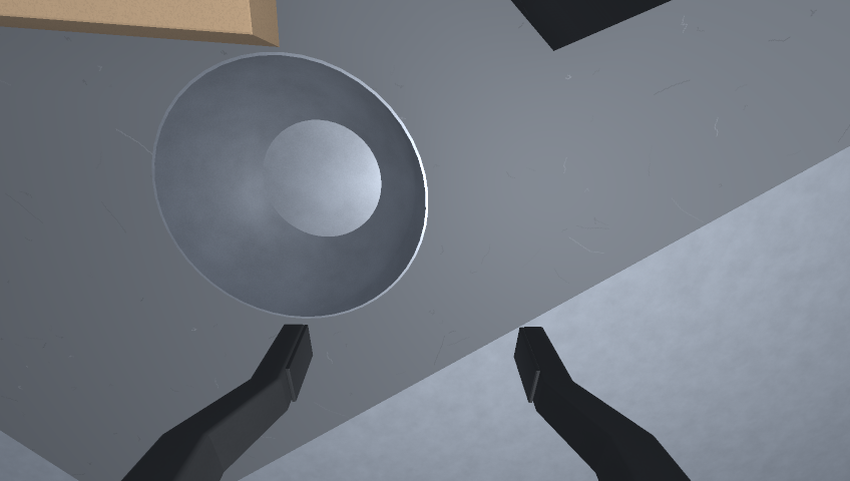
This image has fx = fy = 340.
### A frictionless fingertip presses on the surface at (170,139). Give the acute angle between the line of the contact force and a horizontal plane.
about 9°

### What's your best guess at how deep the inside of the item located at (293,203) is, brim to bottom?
about 2.5 inches

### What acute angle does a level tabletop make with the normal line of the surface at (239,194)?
about 36°

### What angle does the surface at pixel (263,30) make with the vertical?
about 0°

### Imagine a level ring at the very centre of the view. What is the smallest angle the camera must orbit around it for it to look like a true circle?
about 21°

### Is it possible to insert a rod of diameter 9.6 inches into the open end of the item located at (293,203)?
no

